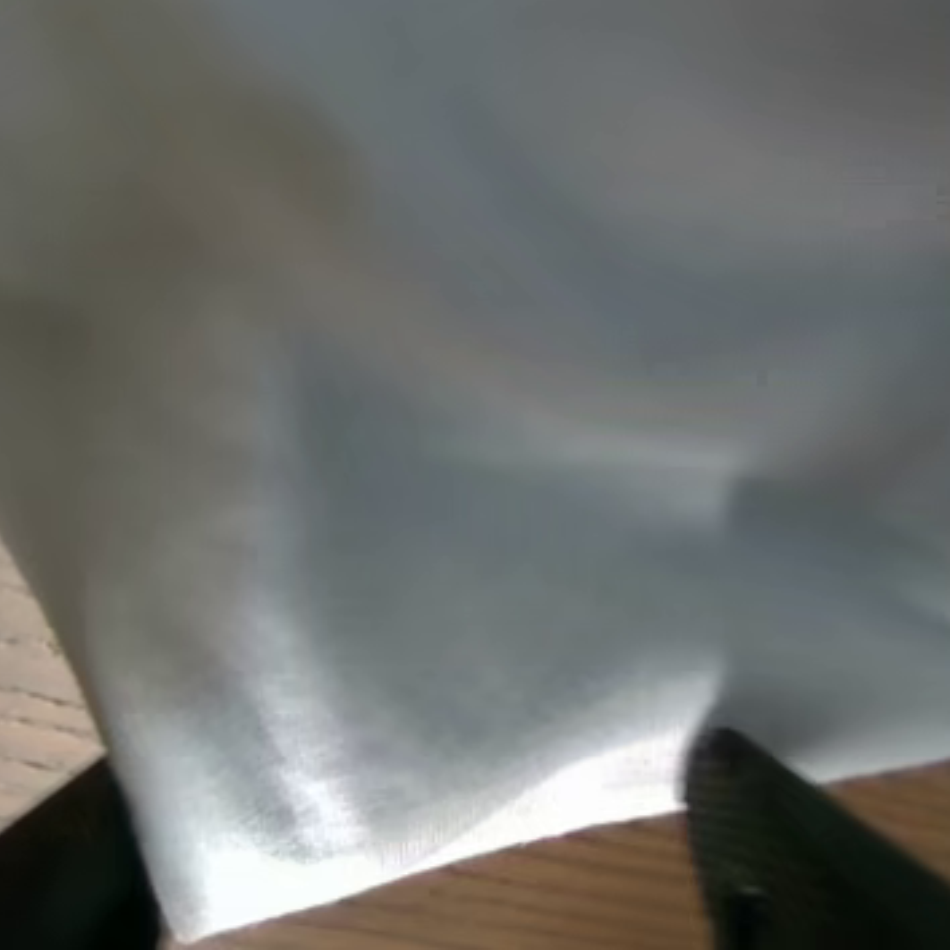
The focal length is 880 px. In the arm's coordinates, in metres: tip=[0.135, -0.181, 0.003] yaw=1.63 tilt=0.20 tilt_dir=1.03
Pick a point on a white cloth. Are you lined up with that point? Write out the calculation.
White cloth: pixel (570, 360)
Spot straight below the gripper: (411, 690)
Error right in the image ≈ 0.016 m
Error up in the image ≈ 0.043 m
Image right, in the arm's axes = (cos(yaw), sin(yaw)) = (cos(1.63), sin(1.63)) = (-0.059, 0.998)
Image up, in the arm's axes = (-sin(yaw), cos(yaw)) = (-0.998, -0.059)
Move = error right × image right + error up × image up = 0.016 × (-0.059, 0.998) + 0.043 × (-0.998, -0.059) = (-0.044, 0.013) m
Target = tip + move = (0.135, -0.181) + (-0.044, 0.013) = (0.091, -0.168) m
Length of the move = √((-0.044)² + 0.013²) = 0.046 m
Lined up (within 0.02 m)? 0.046 ≥ 0.02, so no
